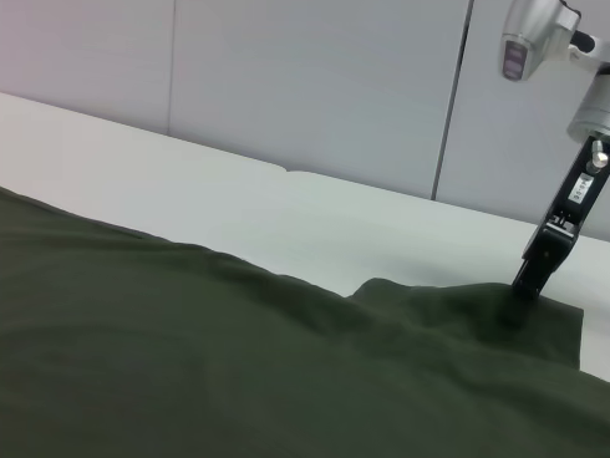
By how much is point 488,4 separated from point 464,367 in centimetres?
47.8

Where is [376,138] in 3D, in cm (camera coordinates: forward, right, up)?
(92.8, 8.7, 11.1)

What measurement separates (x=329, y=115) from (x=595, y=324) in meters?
0.445

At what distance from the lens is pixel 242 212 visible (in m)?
0.782

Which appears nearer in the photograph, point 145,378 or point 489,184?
point 145,378

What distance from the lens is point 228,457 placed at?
395 mm

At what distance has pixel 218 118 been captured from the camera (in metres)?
1.012

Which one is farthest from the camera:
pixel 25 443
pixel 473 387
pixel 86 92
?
pixel 86 92

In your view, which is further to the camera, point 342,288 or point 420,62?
point 420,62

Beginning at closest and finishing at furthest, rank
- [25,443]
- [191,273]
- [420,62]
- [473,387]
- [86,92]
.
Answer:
1. [25,443]
2. [473,387]
3. [191,273]
4. [420,62]
5. [86,92]

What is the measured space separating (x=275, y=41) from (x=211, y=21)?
93 mm

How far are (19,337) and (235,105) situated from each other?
565mm

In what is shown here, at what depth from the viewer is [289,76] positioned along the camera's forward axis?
3.126 feet

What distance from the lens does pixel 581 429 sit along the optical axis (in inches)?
17.88

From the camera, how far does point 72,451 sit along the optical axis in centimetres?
38.8

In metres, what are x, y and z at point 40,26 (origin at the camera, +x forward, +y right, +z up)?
(1.079, -0.369, 0.283)

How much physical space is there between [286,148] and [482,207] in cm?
26.0

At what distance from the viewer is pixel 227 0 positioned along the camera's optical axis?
95.7 centimetres

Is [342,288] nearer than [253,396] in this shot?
No

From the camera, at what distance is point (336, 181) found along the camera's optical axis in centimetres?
94.5

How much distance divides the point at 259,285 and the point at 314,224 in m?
0.192

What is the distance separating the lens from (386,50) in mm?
893

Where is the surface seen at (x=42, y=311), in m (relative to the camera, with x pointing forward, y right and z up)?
(0.525, -0.180, -0.057)
